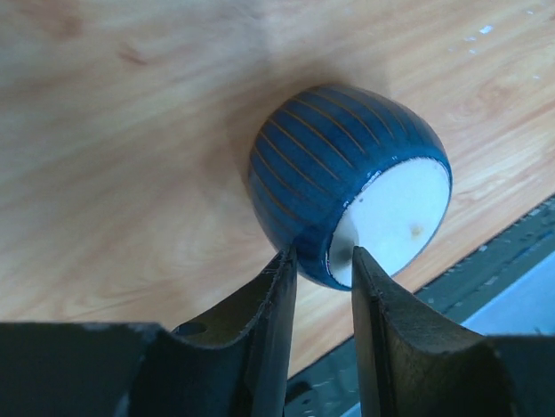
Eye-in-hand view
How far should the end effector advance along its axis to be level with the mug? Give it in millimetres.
6 millimetres
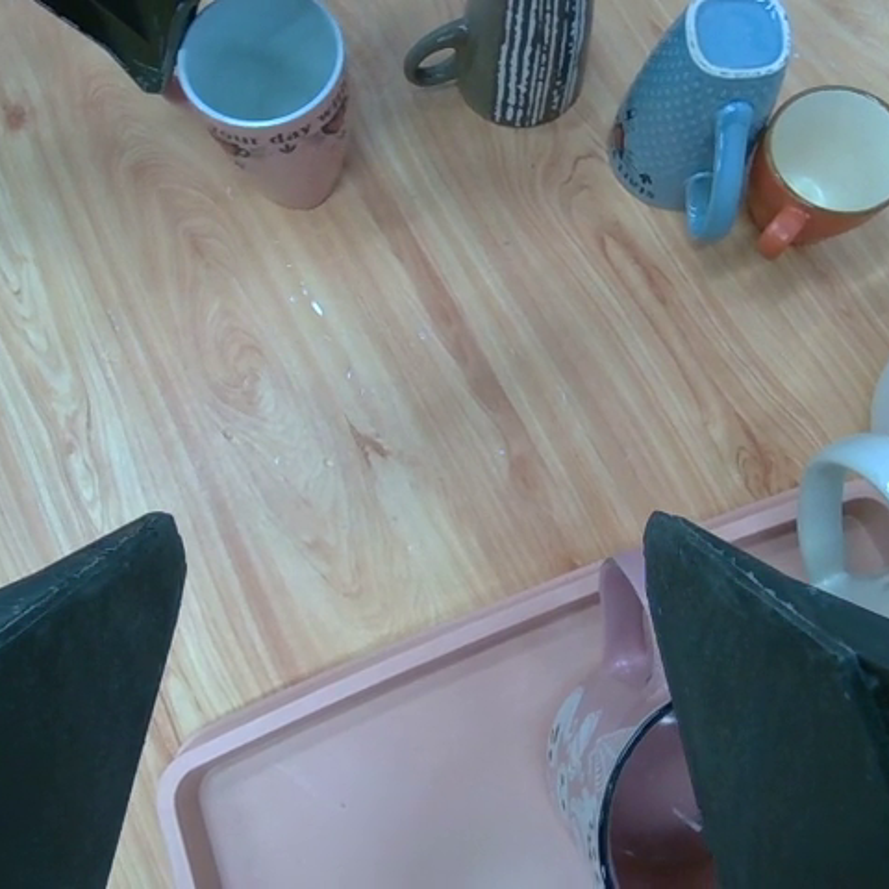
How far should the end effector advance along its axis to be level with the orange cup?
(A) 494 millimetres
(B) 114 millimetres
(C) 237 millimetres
C
